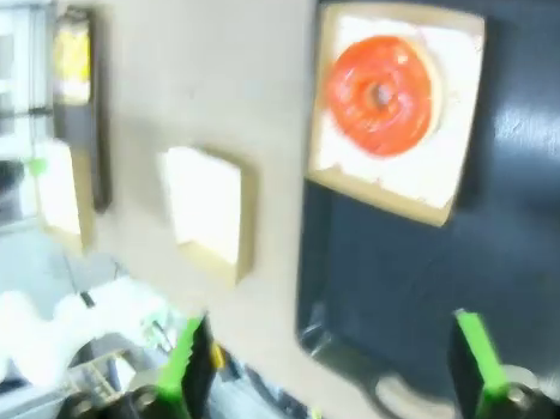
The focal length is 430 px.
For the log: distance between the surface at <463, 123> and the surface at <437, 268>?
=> Looks like 12 cm.
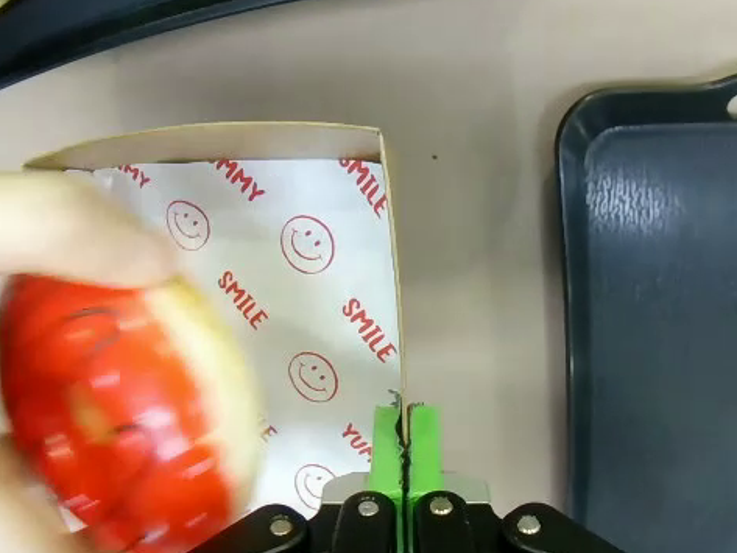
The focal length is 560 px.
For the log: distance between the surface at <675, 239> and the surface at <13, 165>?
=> Looks like 43 cm.
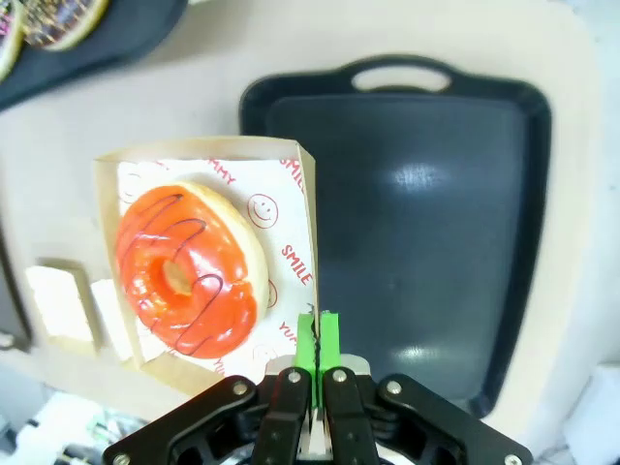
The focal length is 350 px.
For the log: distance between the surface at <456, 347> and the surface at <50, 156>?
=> Looks like 57 cm.
